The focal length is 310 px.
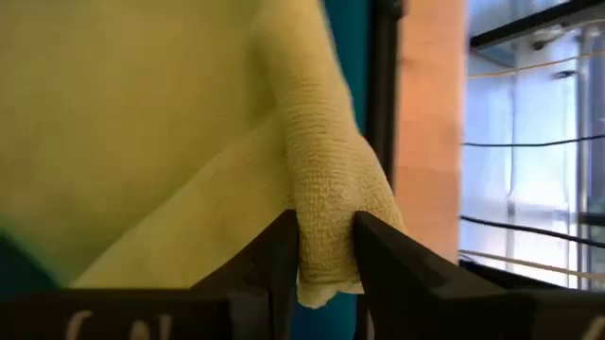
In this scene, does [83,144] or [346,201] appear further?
[83,144]

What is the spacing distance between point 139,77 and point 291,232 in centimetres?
12.4

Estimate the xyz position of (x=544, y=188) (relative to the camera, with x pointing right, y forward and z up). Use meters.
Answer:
(1.582, 1.991, -0.131)

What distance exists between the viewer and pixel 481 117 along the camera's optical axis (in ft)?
5.377

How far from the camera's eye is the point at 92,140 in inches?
5.69

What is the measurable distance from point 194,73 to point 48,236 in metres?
0.103

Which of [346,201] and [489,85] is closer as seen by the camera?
[346,201]

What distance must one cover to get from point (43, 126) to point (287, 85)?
0.114m

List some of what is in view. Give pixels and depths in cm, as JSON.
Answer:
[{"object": "pale green towel", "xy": [142, 142], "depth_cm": 15.3}]

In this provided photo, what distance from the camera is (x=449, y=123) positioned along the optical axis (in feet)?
0.929

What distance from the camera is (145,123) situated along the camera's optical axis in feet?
0.505

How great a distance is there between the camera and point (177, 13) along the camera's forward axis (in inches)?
6.39

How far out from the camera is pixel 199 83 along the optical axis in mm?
165

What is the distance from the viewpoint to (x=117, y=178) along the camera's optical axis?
0.147 metres

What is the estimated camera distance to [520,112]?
1.821m

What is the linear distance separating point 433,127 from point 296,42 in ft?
0.627

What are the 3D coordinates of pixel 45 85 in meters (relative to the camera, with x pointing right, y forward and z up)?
(-0.118, 0.139, 0.038)

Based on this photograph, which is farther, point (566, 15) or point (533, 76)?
point (533, 76)
